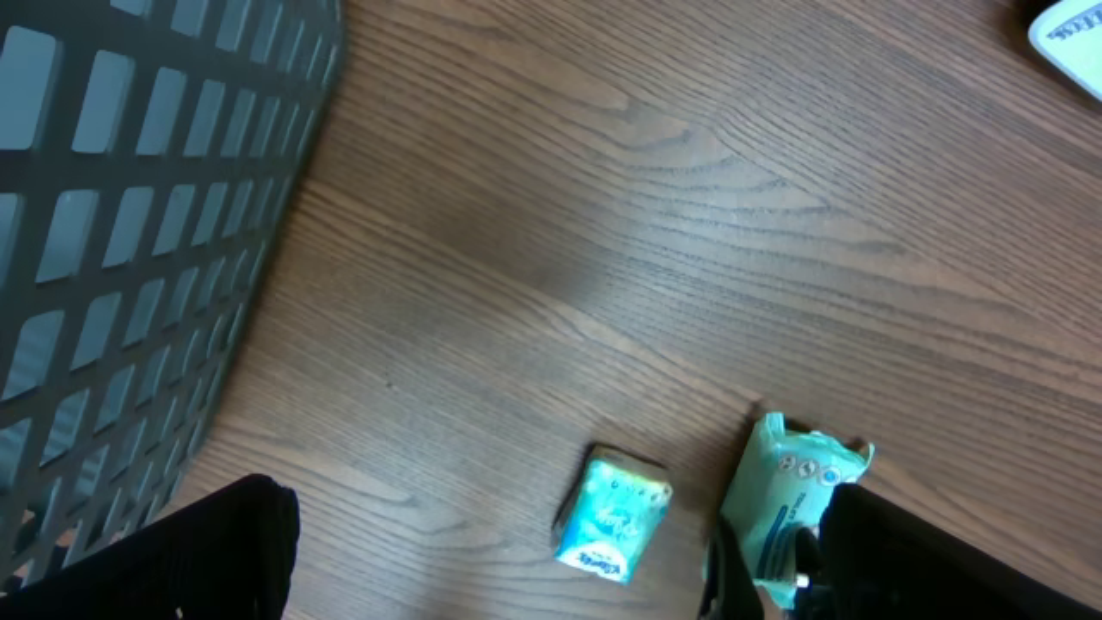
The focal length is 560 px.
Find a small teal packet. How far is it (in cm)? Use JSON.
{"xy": [613, 510], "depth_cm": 33.8}
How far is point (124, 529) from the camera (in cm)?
27.0
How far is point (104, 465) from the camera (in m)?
0.219
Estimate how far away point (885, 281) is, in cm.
33.3
